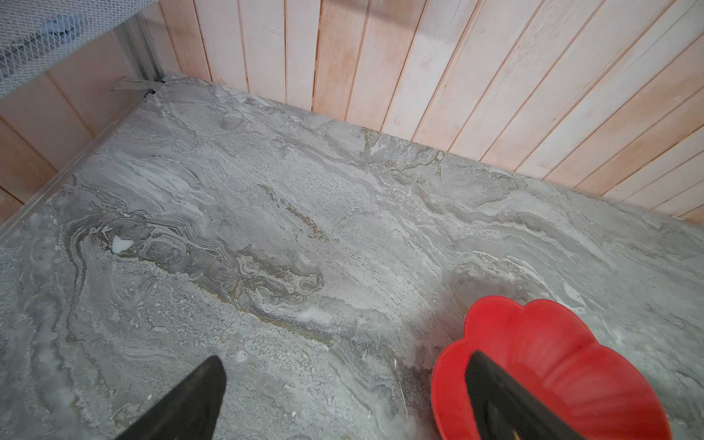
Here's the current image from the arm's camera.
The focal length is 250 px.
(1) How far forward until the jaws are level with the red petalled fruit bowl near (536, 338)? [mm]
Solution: Approximately 138 mm.
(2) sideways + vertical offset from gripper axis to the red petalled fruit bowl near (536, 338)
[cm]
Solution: Right 22.6 cm; down 14.9 cm.
